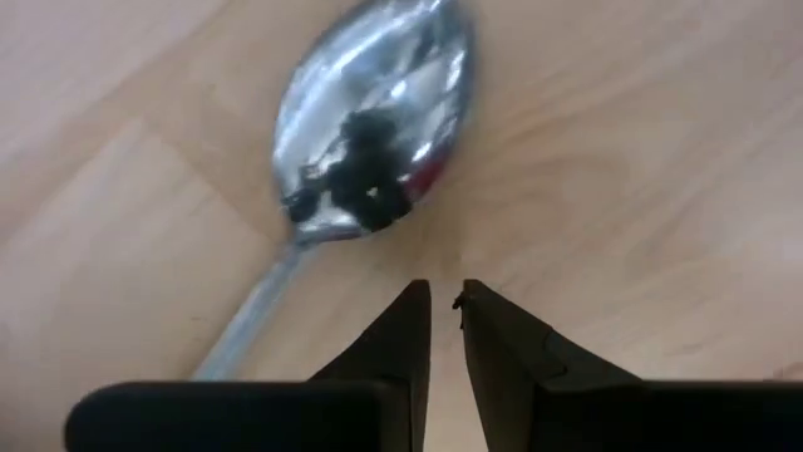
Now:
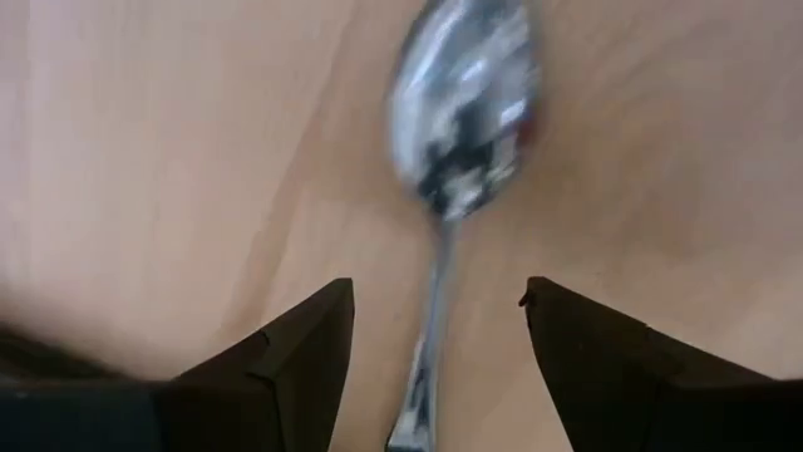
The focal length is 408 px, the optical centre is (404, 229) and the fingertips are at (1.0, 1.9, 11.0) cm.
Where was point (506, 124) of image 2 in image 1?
[411, 161]
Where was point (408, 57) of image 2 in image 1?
[337, 36]
